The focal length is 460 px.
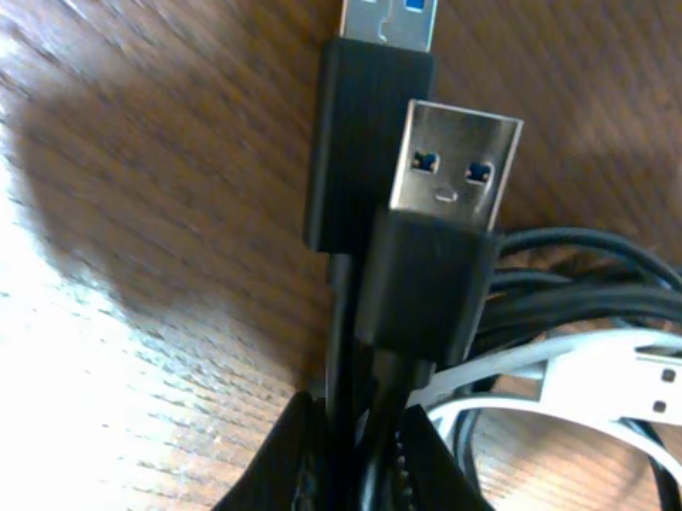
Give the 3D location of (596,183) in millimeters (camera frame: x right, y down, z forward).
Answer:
(50, -14, 88)

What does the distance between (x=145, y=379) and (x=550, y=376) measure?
72 millimetres

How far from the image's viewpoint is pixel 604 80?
0.250ft

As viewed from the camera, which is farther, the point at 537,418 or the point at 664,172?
the point at 537,418

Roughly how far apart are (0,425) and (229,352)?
0.04 meters

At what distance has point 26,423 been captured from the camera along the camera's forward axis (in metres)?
0.08

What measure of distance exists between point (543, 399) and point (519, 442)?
58 millimetres

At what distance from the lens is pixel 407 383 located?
6.6cm

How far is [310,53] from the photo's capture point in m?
0.06

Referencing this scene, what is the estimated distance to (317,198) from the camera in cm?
6.2

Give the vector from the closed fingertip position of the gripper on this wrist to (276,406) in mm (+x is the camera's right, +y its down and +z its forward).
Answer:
(-16, -2, 2)

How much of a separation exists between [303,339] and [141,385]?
0.03 m

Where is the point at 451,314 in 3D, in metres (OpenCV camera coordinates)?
(0.014, 0.007, 0.058)

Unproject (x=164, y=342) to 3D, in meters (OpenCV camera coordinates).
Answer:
(-0.031, 0.015, 0.081)

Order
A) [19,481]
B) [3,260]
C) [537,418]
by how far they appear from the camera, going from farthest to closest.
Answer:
[537,418] → [19,481] → [3,260]

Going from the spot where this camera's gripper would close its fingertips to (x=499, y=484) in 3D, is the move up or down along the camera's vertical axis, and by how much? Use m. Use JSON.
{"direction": "down", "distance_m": 0.037}

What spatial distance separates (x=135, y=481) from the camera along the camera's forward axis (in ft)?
0.32

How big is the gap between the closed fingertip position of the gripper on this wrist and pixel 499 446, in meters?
0.06

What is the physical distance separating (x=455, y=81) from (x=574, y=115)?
25 mm

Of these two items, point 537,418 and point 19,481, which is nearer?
point 19,481

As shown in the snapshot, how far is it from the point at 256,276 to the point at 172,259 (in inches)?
0.54

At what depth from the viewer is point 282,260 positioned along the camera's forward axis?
0.08m

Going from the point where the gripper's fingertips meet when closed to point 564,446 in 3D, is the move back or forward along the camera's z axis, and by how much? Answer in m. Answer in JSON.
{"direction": "forward", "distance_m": 0.045}

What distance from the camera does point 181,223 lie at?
0.230 feet

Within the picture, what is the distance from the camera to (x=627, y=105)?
3.16 inches

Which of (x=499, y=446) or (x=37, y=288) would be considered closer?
(x=37, y=288)

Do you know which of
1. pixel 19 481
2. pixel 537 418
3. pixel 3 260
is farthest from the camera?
pixel 537 418
